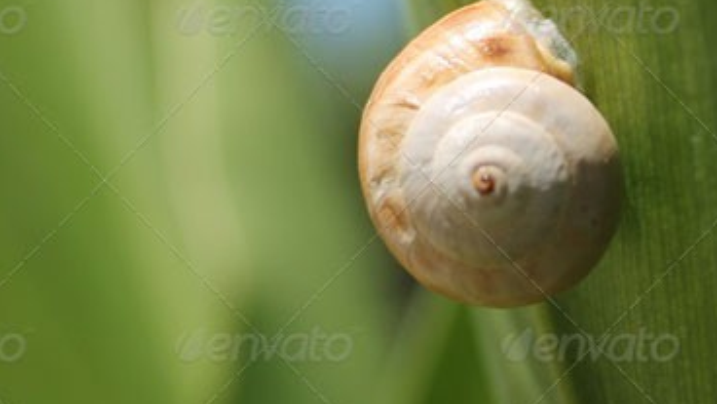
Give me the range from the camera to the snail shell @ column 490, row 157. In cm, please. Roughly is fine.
Approx. 12 cm.
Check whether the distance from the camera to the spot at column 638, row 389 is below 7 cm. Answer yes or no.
No.
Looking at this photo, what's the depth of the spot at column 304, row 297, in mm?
Approx. 166 mm.
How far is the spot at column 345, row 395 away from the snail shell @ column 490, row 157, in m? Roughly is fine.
Approx. 0.05 m.
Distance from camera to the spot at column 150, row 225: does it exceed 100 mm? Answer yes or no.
Yes.
